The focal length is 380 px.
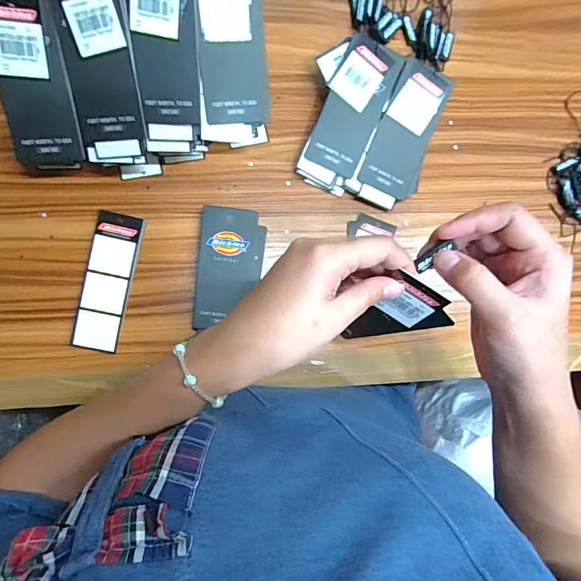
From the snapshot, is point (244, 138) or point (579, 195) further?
point (579, 195)

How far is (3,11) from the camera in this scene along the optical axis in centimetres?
27.4

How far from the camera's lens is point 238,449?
0.213 m

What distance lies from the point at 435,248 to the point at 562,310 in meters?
0.076

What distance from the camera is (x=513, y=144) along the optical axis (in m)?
0.422

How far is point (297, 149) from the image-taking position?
37.3 centimetres

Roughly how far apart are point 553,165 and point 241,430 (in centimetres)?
40.8

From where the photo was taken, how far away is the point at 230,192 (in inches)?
14.15

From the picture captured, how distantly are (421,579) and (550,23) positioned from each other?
526mm

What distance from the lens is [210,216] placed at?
344mm

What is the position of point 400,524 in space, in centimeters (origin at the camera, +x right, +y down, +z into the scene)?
(5.3, 11.4, 17.9)

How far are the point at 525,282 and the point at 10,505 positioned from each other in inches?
13.11

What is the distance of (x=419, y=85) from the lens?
1.190ft

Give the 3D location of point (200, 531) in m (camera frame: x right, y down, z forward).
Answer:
(-0.041, 0.109, 0.161)

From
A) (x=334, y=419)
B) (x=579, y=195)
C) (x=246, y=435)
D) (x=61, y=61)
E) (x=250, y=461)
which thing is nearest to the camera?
(x=250, y=461)

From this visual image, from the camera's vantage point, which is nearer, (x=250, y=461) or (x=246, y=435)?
(x=250, y=461)

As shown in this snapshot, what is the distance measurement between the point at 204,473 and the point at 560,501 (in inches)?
9.50

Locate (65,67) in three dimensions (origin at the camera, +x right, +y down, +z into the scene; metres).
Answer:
(-0.169, -0.164, 0.294)

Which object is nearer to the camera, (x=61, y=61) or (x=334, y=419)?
(x=334, y=419)

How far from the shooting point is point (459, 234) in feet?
0.767

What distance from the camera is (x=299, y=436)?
234mm

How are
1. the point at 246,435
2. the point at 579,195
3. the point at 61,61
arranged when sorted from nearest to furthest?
the point at 246,435, the point at 61,61, the point at 579,195

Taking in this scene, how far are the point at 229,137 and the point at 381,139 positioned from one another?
0.138 meters
